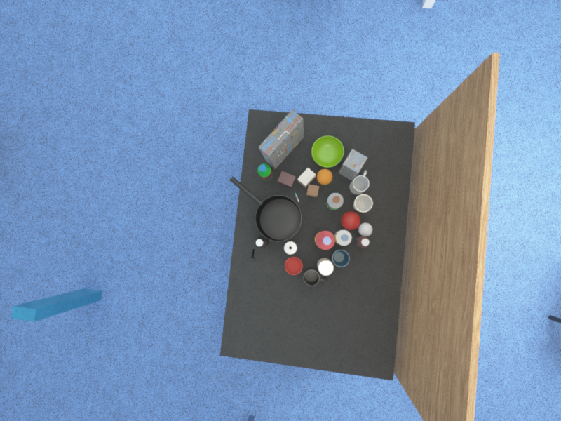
Tell me how far into the scene the pot @ [275, 215] sits, measured from the camera. Give it in metres.
1.53 m

depth from camera for the cup @ [341, 258]
Give it in metres.
1.49 m

What's the spatial distance between the spot at pixel [363, 114] and the box @ [282, 139]? Give it in metres.
1.17 m

What is the depth value of the spot at pixel [499, 127]? Give it in metres.
2.17 m

camera to the box @ [282, 139] distance pls
Give it in metres.
1.29 m

Please report the distance between the lens and the spot at pixel [275, 132]. Give it in metres.
1.30 m

